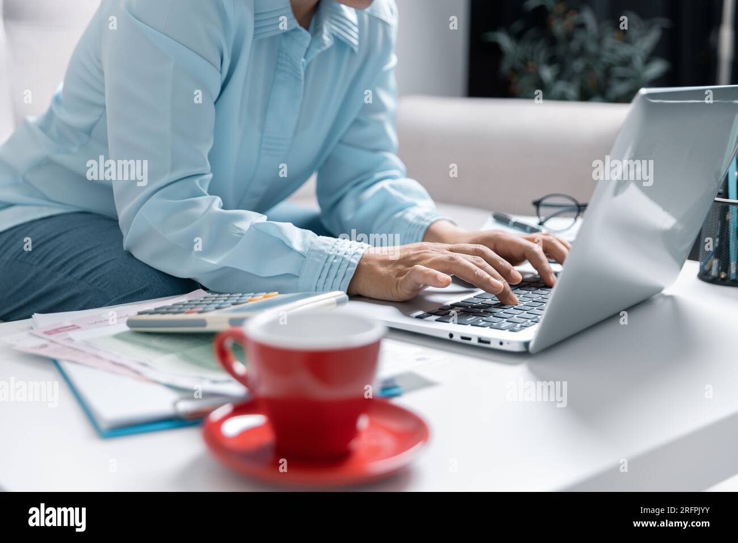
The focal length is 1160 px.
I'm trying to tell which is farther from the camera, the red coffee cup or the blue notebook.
The blue notebook
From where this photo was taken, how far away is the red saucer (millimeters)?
Approximately 728 mm
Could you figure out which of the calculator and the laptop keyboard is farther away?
The laptop keyboard
